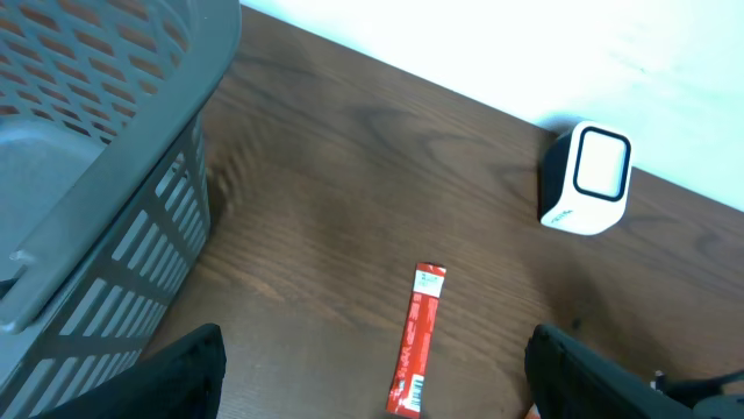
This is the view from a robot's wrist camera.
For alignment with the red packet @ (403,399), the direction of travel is right.
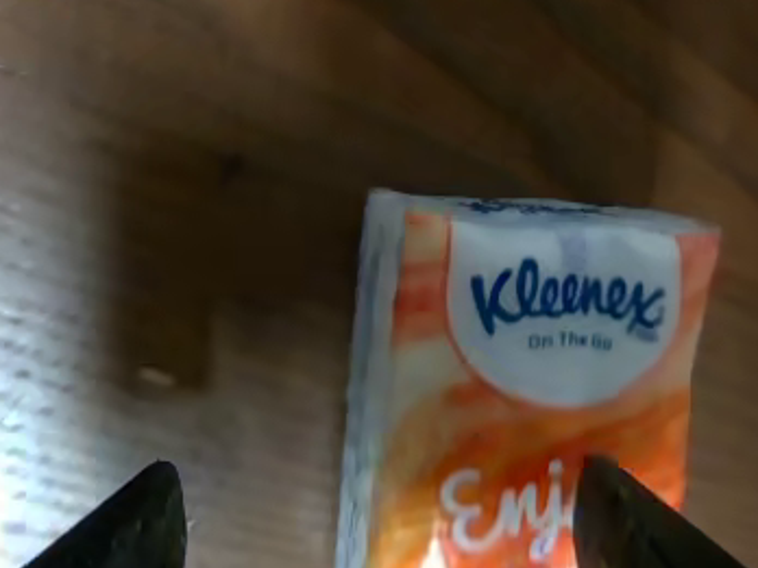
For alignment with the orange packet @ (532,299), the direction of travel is right.
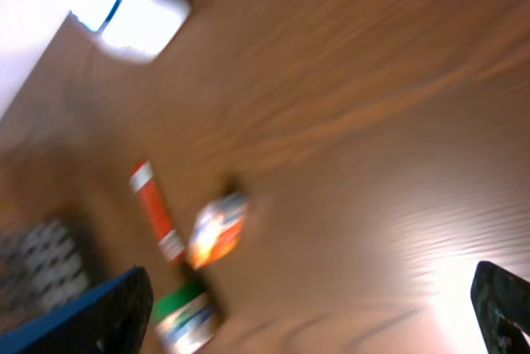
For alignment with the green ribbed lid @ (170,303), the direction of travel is left.
